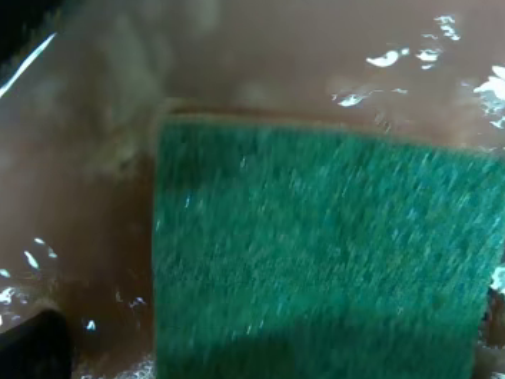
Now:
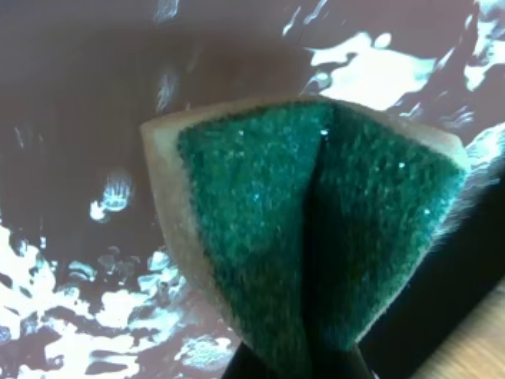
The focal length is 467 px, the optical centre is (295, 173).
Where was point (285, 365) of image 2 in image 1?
on the gripper
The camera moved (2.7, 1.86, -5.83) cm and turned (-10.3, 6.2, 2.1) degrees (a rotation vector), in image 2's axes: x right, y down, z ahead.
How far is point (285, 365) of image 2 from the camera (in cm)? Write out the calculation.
In image 1: it moves with the camera, so can't triangulate
Depth ≈ 6.9 cm
